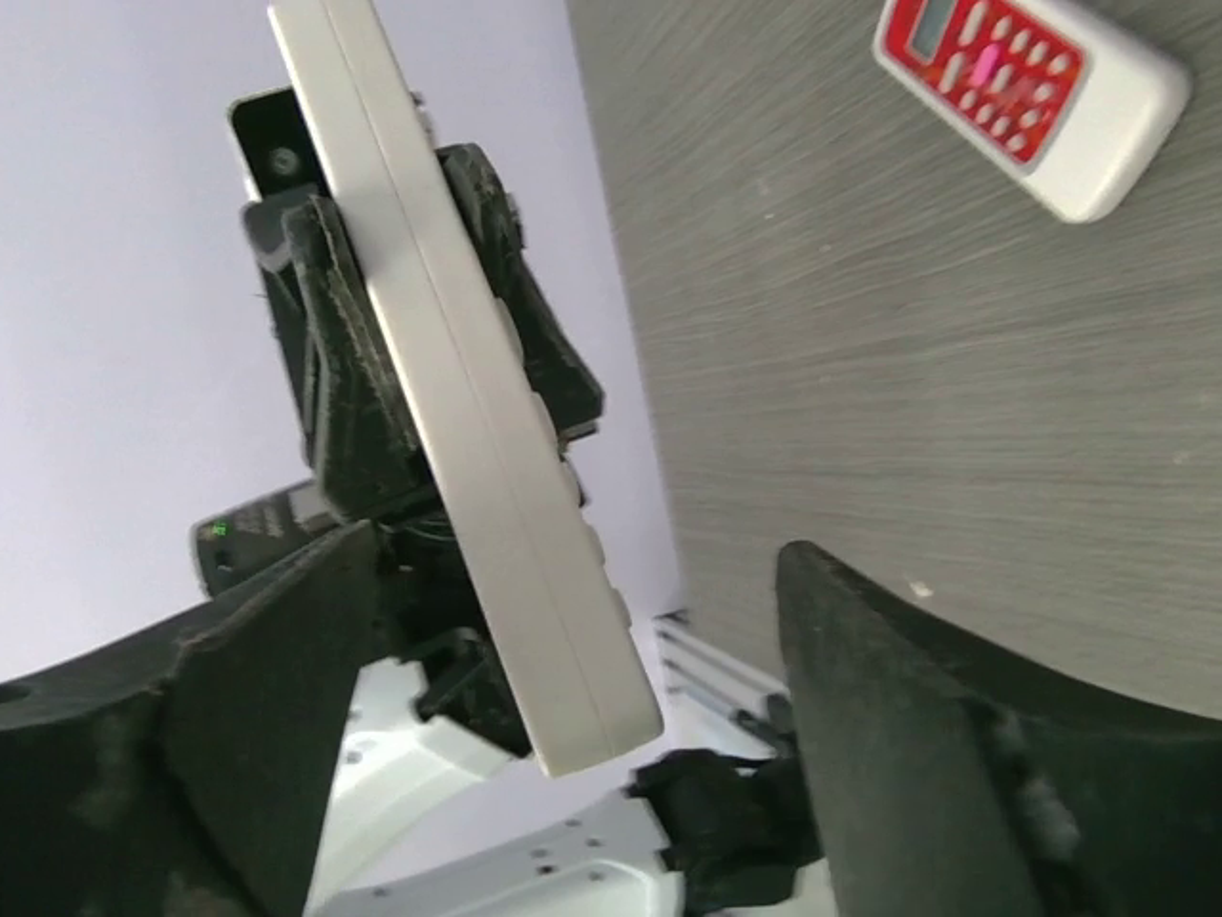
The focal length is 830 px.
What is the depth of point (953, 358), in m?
0.372
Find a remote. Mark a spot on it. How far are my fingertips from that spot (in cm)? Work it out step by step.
Where the fingertips would meet: pixel (571, 555), depth ≈ 14.9 cm
Remote: pixel (463, 402), depth ≈ 13.1 cm
Ahead = object depth − fingertip depth = 13.1 − 14.9 = -1.8 cm
Right of the fingertips ≈ -1.7 cm
Down from the fingertips ≈ -2.6 cm
Total distance = √(ahead² + right² + down²) = √((-1.8)² + (-1.7)² + (-2.6)²) = 3.6 cm
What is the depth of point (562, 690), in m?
0.118
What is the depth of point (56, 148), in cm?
64.3
